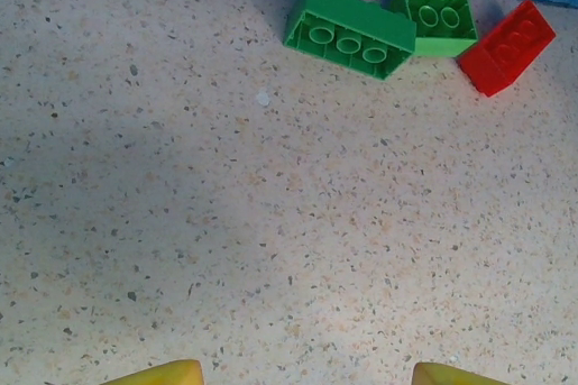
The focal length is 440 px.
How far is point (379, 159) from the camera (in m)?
0.247
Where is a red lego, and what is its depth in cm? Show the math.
Pixel: (498, 57)
Edge pixels: (492, 31), (525, 68)
Size in the image = √((525 - 492)² + (68 - 31)²) = 50 px
Real size ≈ 3.1 cm
Distance = focal length × real size / size in the image = 440 × 3.1 / 50 = 27.3 cm
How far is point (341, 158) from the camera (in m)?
0.238
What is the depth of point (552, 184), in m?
0.294
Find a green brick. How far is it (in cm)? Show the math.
Pixel: (335, 26)
Edge pixels: (338, 63), (365, 1)
Size in the image = √((365 - 338)² + (63 - 1)²) = 68 px
Real size ≈ 3.5 cm
Distance = focal length × real size / size in the image = 440 × 3.5 / 68 = 22.6 cm
